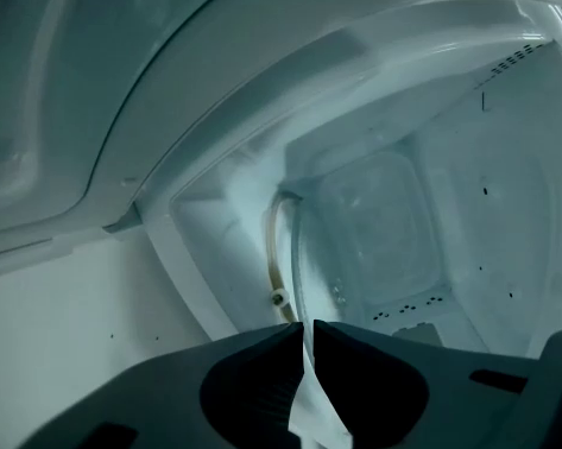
Q1. The point at (327, 179) to the point at (414, 145), how far, in millimeters? Return JSON.
A1. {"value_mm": 133}

Q2. Tell me the distance between the camera and the point at (434, 330). Report lengths in millimeters. Return JSON.
A2. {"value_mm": 184}

Q3. What is the distance between the camera and the point at (327, 179), in millimeters? Return JSON.
A3. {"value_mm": 257}

Q4. For the point at (414, 145) and the point at (424, 378), which is farther from the camera? Return JSON.
A4. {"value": "point at (414, 145)"}

